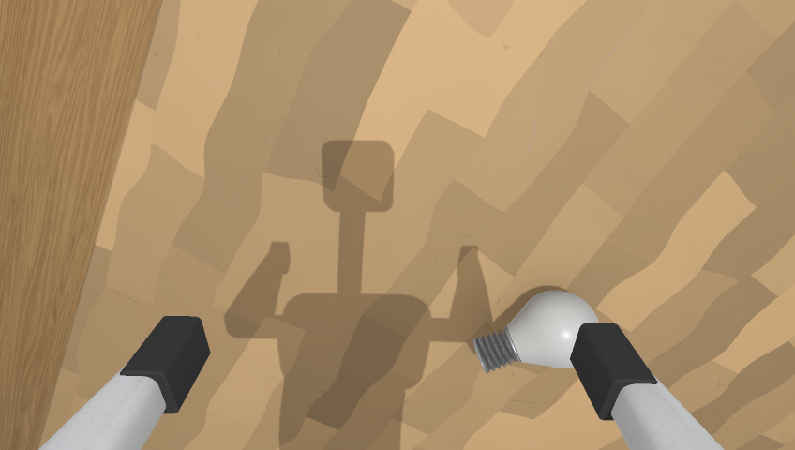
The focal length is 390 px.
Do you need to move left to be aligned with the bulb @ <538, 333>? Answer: no
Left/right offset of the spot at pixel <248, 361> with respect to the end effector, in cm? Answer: 11.9 cm left, roughly.
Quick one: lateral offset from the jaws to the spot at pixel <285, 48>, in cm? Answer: That's 6.1 cm left.
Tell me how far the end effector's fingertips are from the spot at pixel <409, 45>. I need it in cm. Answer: About 17.0 cm.
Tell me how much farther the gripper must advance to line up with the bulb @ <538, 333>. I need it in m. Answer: About 0.104 m, forward only.
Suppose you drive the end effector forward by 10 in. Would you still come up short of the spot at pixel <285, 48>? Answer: no
